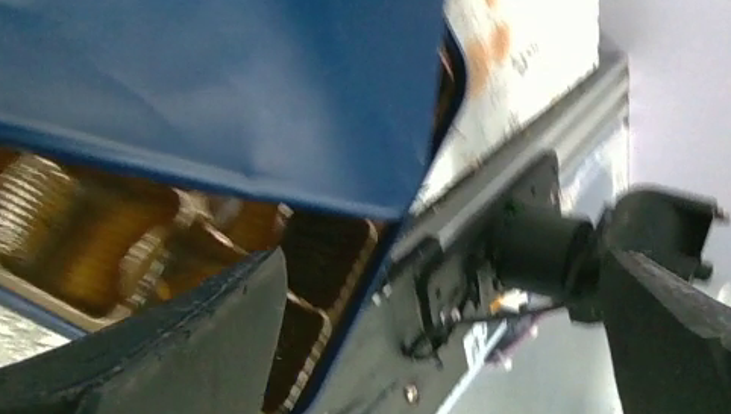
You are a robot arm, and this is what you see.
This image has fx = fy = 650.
measured depth of the point at x=58, y=325: 7.1 inches.
measured depth of the point at x=59, y=84: 6.0 inches.
distant one of the point at x=429, y=325, the point at x=305, y=358: The point at x=429, y=325.
the point at x=633, y=69 depth value: 26.2 inches.
farther object (the point at x=325, y=109 | the point at x=504, y=313): The point at x=504, y=313.
distance from the point at x=59, y=84 to the point at x=305, y=358: 5.7 inches.
